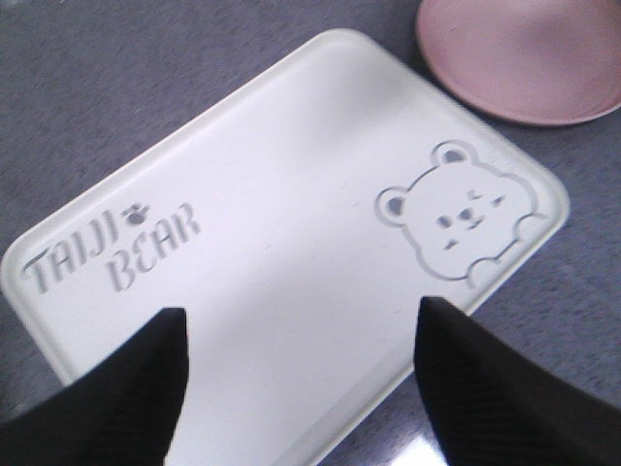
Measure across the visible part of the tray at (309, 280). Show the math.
True size: about 26.8 cm
Opposite edges: (169, 136), (404, 377)
Apparent size = sqrt((404 - 169)^2 + (377 - 136)^2) = 337 px
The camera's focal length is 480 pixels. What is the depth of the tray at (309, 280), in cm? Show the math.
Depth = focal length * true size / apparent size = 480 * 26.8 / 337 = 38.2 cm
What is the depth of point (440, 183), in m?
0.39
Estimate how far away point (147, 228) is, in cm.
38.5
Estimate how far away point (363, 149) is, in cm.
40.7
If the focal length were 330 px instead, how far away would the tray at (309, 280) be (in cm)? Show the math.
Depth = focal length * true size / apparent size = 330 * 26.8 / 337 = 26.2 cm
